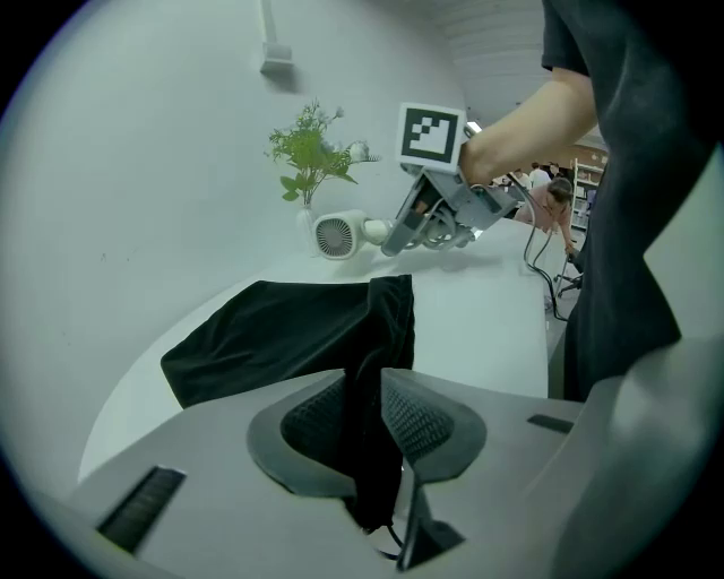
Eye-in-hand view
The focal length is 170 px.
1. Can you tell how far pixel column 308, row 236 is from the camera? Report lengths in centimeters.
About 39.5 cm.
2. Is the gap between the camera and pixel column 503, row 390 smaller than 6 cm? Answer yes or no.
No.
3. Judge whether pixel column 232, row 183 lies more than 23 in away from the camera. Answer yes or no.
No.
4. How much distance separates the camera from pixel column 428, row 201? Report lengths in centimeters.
About 18.1 cm.
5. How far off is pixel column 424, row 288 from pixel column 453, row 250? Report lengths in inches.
About 6.1 in.
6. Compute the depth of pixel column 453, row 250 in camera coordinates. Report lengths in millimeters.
About 325 mm.
